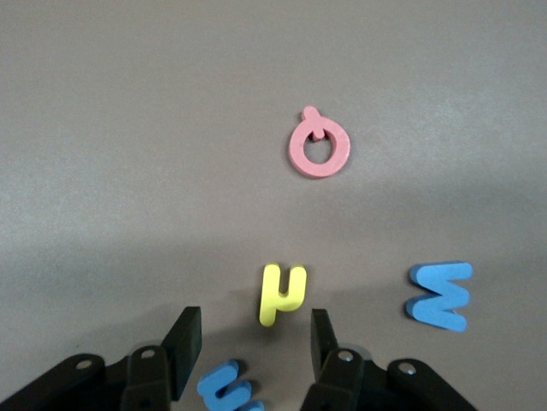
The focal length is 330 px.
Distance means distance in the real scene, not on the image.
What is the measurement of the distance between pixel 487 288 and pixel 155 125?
8.34 inches

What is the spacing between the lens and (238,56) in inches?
7.28

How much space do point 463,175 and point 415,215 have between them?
3.6 cm

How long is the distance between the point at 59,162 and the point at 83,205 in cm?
2.7

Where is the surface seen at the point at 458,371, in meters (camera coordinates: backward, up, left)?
(-0.191, -0.094, -0.106)

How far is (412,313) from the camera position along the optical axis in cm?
18.3

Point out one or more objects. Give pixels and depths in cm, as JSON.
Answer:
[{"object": "yellow letter", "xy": [279, 295], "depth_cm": 18.0}]

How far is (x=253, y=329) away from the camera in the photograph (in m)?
0.187

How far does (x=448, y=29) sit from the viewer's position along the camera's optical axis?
0.617ft

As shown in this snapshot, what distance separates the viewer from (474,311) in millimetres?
191

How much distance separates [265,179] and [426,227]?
0.315 feet

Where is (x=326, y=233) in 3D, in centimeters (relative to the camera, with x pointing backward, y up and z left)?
(-18.8, -1.4, -2.9)

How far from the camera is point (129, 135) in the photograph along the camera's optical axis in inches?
7.23

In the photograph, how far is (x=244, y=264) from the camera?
18.7cm

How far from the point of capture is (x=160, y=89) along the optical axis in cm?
18.4
